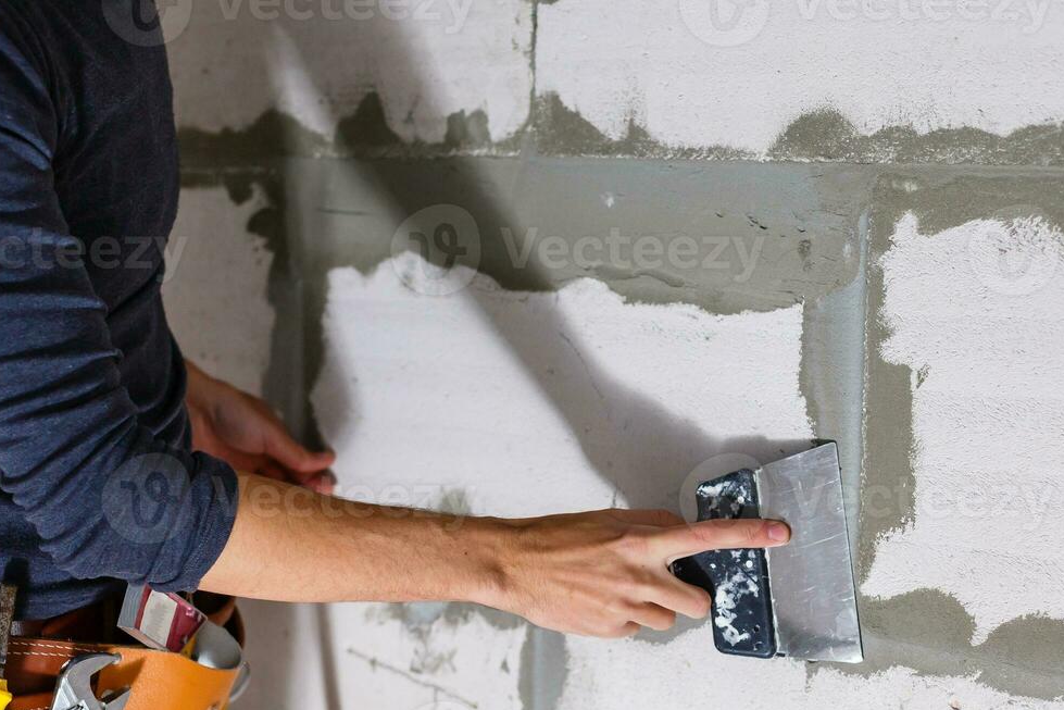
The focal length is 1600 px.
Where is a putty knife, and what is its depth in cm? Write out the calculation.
Position in the image: (788, 572)
Opposite edges: (778, 460), (789, 657)
Size in pixels = √((789 − 778)² + (657 − 460)²) = 197 px
Actual size ≈ 12.2 cm
Depth = focal length × actual size / size in pixels = 1600 × 12.2 / 197 = 99.1 cm
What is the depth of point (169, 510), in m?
0.860
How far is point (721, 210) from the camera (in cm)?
100.5
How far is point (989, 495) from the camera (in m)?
0.931
